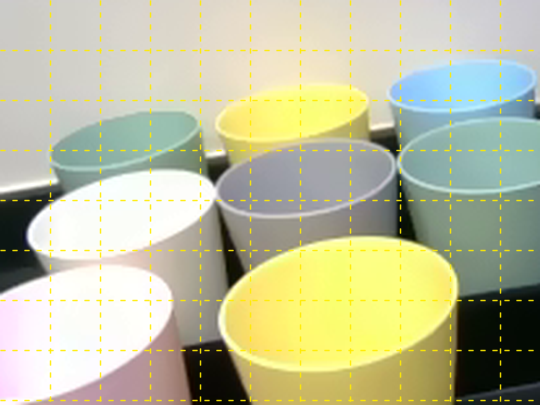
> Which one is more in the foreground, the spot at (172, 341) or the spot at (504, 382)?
Depth-wise, of the spot at (172, 341) and the spot at (504, 382), the nearer is the spot at (172, 341).
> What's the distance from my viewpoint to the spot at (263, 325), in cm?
In camera coordinates, the spot at (263, 325) has a depth of 30.1 cm.
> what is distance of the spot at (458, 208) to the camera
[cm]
Relative to the camera, the spot at (458, 208) sits at a depth of 34.6 cm.
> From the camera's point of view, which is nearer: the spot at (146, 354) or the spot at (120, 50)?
Checking the spot at (146, 354) against the spot at (120, 50), the one with less depth is the spot at (146, 354).
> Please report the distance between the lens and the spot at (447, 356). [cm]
From where the picture was taken, the spot at (447, 356) is about 26.5 cm away.
